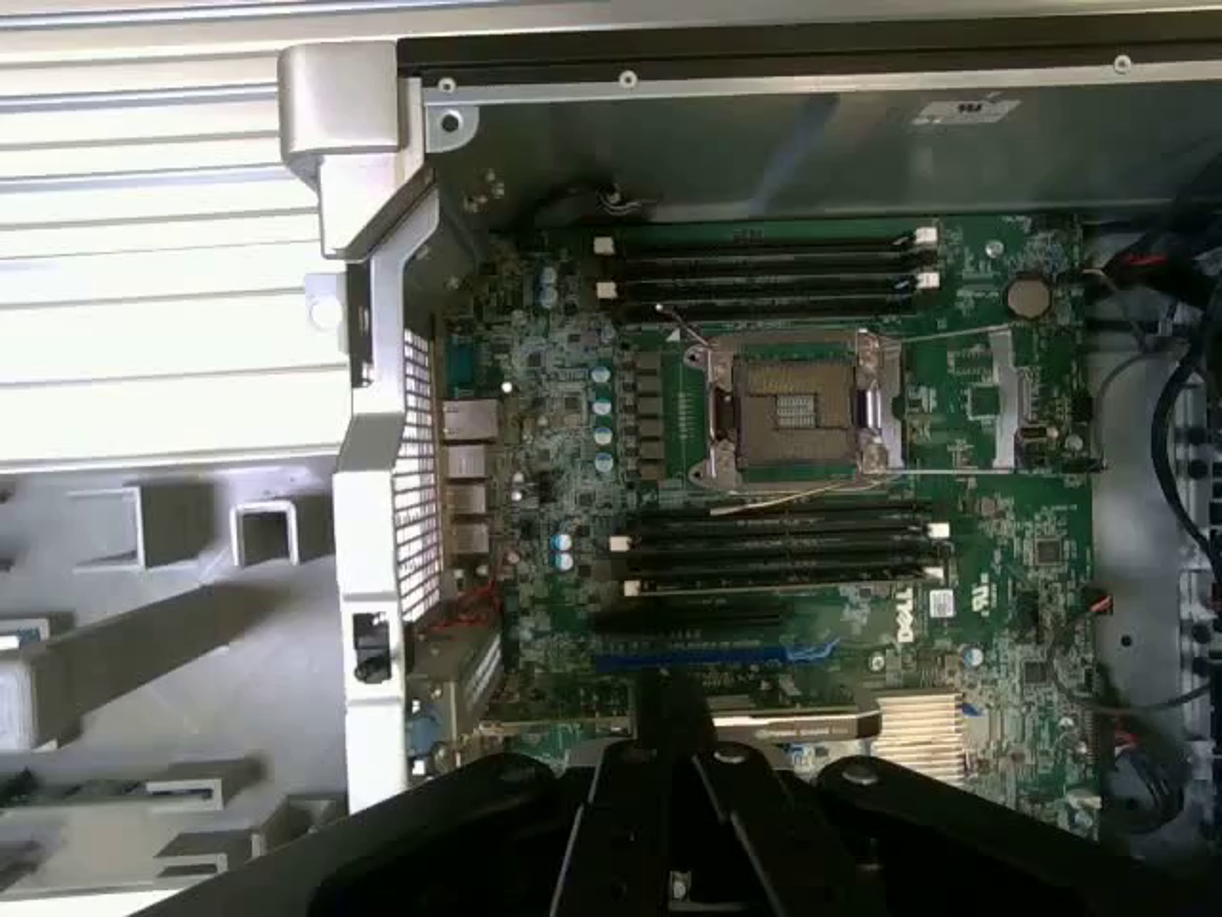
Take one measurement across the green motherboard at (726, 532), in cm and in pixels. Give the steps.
Physical size: about 29.2 cm
Endpoints: (486, 538), (1092, 523)
Apparent size = sqrt((1092 - 486)^2 + (538 - 523)^2) = 606 px
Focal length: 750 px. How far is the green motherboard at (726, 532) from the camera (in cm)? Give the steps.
Distance = focal length * physical size / apparent size = 750 * 29.2 / 606 = 36.1 cm
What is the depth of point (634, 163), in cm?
28.7
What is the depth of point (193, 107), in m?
0.37
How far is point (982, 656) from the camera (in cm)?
36.2
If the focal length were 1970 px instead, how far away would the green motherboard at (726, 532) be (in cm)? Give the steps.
Distance = focal length * physical size / apparent size = 1970 * 29.2 / 606 = 94.9 cm
